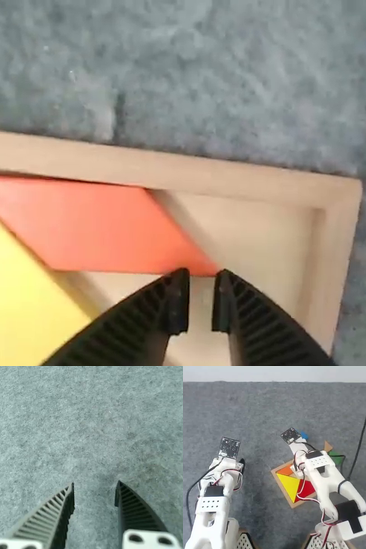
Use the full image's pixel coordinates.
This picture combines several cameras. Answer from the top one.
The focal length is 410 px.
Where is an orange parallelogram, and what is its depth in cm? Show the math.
Position in the image: (87, 226)
Edge pixels: (86, 270), (92, 182)
Size in pixels = √((92 - 86)² + (270 - 182)²) = 88 px
Physical size ≈ 2.8 cm
Depth = focal length × physical size / size in pixels = 410 × 2.8 / 88 = 13.0 cm
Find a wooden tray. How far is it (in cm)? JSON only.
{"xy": [186, 172], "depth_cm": 12.4}
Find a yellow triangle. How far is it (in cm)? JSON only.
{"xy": [5, 307], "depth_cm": 13.0}
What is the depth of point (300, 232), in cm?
13.4
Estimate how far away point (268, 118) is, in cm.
12.6
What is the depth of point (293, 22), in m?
0.12
